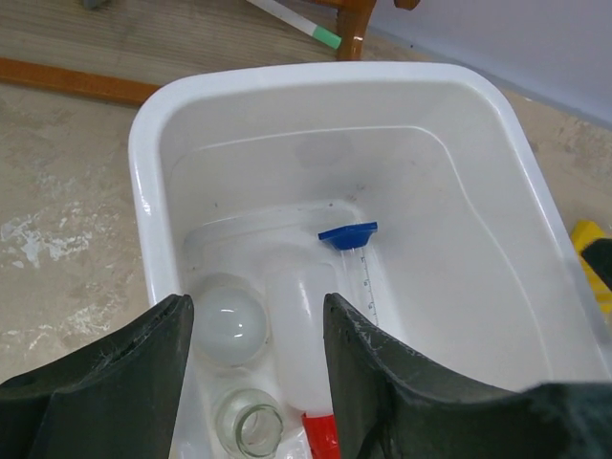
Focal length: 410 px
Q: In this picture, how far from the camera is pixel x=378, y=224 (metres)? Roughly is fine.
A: 0.39 m, roughly.
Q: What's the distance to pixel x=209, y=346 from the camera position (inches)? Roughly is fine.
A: Looks like 12 in.
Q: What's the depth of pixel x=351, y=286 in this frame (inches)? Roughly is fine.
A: Estimated at 15 in.
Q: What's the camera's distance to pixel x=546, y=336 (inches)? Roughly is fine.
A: 10 in or so.
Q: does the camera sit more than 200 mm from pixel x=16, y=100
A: Yep
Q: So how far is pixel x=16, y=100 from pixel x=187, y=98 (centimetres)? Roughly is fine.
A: Best guess: 25 cm.
